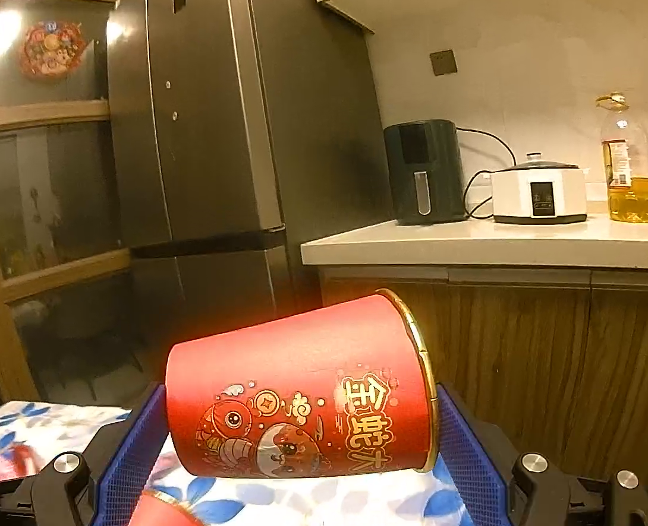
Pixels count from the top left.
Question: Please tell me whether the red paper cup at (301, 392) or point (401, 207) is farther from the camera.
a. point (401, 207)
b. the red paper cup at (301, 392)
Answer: a. point (401, 207)

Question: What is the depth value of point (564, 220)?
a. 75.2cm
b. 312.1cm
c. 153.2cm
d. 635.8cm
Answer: a. 75.2cm

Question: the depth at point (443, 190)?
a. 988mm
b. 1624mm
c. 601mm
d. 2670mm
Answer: a. 988mm

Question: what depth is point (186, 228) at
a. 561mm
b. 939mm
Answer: b. 939mm

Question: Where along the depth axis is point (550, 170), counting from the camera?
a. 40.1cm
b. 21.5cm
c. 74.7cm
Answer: c. 74.7cm

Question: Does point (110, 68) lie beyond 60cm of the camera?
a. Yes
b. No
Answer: a. Yes

